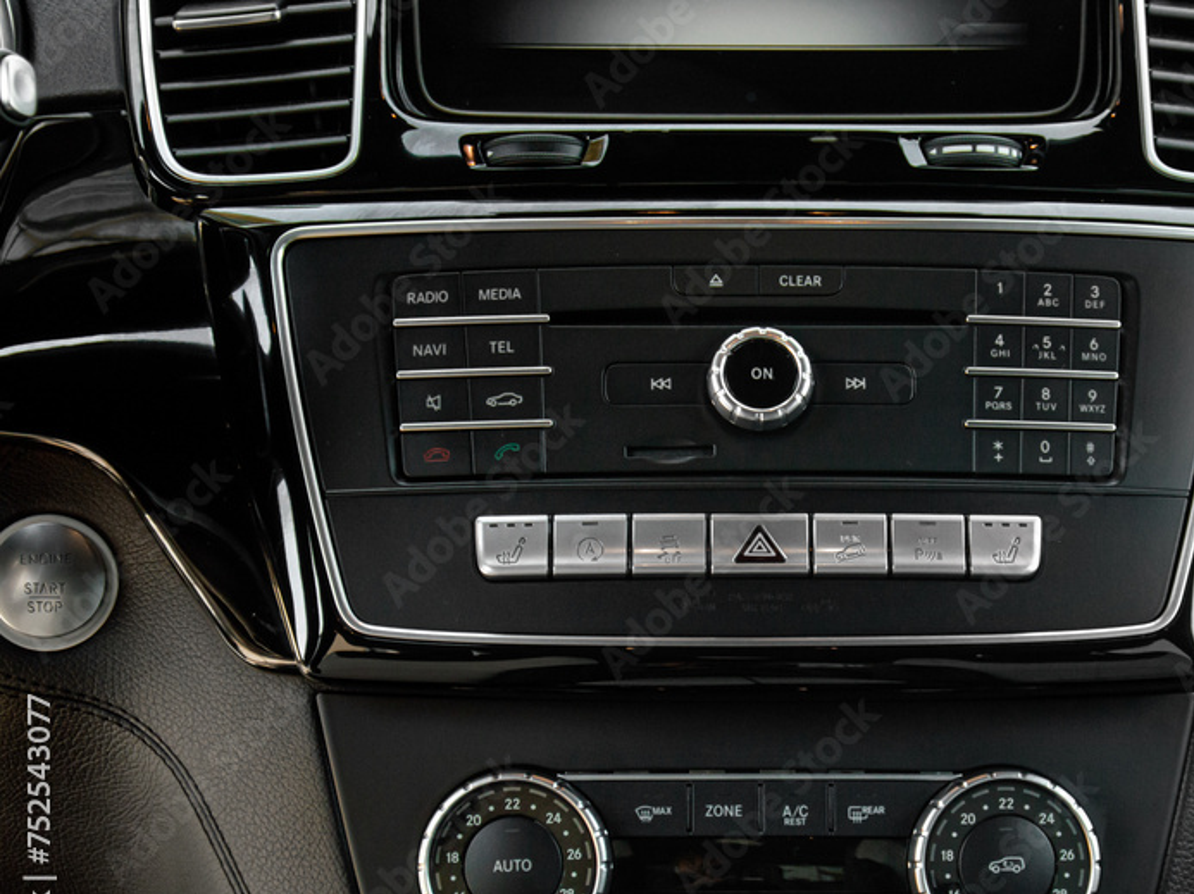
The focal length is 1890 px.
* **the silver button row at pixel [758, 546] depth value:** 502 mm
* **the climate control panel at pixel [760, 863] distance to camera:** 523 mm
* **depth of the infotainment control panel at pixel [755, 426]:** 504 mm
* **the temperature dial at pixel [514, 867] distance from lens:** 515 mm
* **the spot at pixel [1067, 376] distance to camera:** 509 mm
